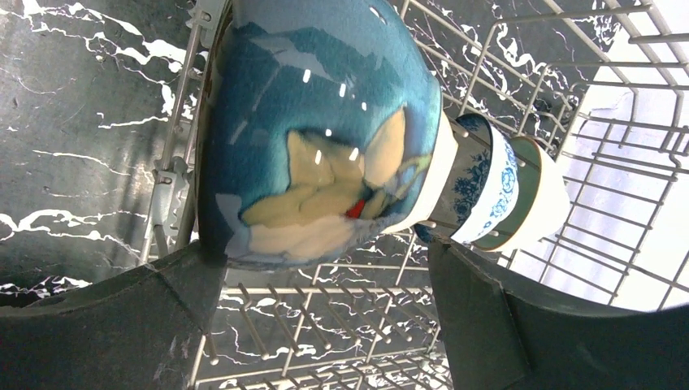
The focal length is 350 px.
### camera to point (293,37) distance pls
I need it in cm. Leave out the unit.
9.7

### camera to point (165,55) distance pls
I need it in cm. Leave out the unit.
23.9

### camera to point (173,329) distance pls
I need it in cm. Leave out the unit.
9.9

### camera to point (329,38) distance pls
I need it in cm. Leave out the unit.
10.0

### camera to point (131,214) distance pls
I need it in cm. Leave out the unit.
26.2

